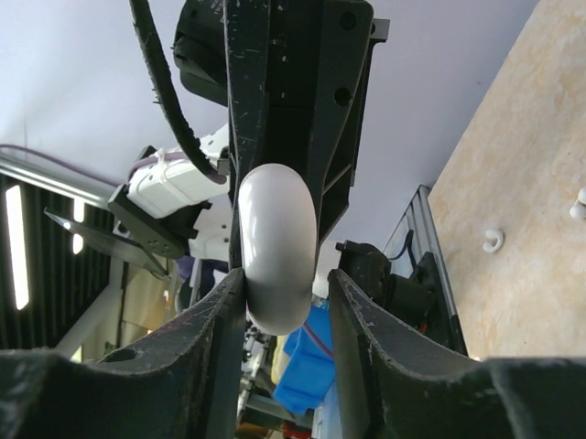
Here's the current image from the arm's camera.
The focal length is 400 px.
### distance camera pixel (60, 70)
77.3 cm

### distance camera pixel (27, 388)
3.2 cm

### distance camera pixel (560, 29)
46.6 cm

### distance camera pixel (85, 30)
72.0 cm

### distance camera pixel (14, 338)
333.5 cm

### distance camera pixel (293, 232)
12.2 cm

